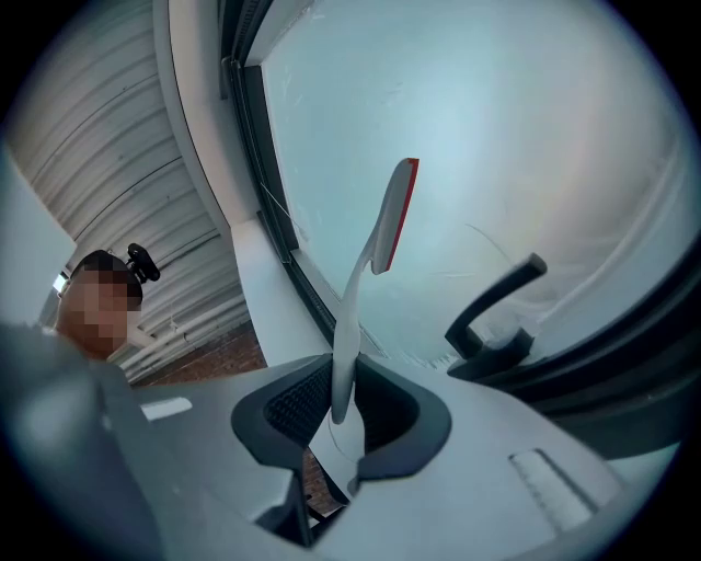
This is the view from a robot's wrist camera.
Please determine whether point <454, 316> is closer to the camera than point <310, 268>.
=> Yes
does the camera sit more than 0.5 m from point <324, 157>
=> No
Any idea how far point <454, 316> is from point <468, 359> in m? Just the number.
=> 0.052
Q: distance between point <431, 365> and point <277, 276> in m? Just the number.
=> 0.763
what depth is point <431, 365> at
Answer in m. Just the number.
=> 0.254
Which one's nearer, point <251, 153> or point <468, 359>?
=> point <468, 359>
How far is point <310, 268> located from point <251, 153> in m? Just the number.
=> 0.488
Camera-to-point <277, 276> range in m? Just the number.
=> 0.801
